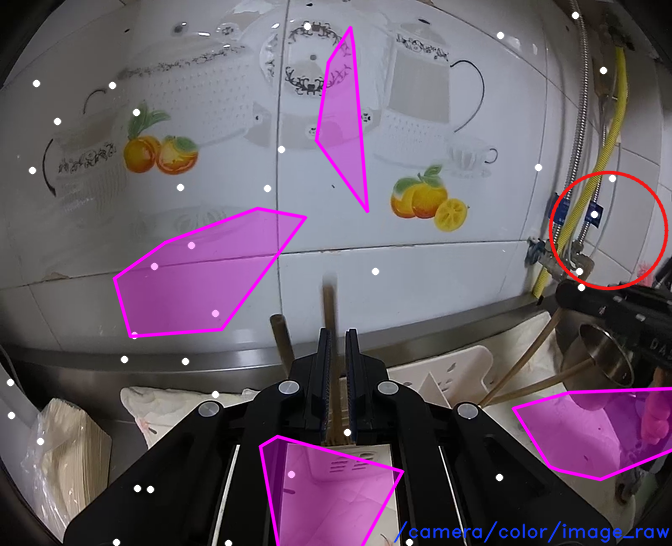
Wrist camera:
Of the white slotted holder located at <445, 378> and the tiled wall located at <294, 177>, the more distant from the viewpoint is the white slotted holder.
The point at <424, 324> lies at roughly 31.7 centimeters from the camera.
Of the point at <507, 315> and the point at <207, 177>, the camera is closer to the point at <207, 177>.
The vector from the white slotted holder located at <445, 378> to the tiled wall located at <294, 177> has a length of 24.7 centimeters.
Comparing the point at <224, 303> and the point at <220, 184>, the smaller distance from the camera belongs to the point at <220, 184>.
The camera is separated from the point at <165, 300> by 20.4 centimeters.
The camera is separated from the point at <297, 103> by 15.8 centimeters.
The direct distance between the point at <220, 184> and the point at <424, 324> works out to 28.0 centimeters.
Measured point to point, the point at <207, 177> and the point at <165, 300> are 12.4 centimeters apart.
